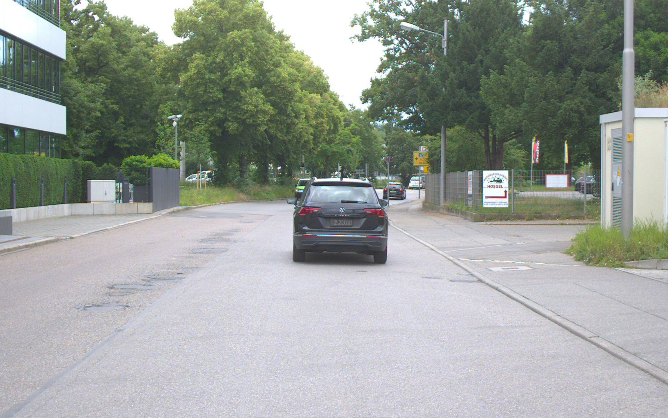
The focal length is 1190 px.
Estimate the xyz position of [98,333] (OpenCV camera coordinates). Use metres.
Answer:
(-2.32, 1.28, 11.89)

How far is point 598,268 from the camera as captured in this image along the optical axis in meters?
20.6

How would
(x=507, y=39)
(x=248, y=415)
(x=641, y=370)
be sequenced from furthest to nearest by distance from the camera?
(x=507, y=39)
(x=641, y=370)
(x=248, y=415)

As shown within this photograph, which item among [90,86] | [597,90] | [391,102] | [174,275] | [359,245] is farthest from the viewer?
[90,86]

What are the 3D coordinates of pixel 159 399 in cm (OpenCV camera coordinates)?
(-122, 136, 841)

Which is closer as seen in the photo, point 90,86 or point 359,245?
point 359,245

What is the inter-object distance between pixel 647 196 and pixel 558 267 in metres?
3.89

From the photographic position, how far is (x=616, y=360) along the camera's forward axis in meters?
10.8

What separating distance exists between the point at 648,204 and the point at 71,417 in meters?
18.3

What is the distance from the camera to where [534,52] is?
139 ft

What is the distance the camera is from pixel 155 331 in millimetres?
12169

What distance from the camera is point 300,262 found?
2248cm

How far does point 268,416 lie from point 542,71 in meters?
34.9

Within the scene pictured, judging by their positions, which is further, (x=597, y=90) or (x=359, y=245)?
(x=597, y=90)

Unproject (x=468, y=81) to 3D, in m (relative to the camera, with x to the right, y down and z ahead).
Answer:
(5.73, -5.11, 49.87)

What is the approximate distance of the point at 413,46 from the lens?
62.8 m

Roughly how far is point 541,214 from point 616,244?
64.6 feet

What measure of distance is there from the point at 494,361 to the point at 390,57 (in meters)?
57.3

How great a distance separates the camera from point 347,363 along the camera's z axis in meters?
10.2

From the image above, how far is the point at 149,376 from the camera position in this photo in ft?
30.9

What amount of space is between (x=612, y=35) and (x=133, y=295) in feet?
93.6

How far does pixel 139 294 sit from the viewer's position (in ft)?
52.7

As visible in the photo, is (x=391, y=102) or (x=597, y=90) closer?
(x=597, y=90)
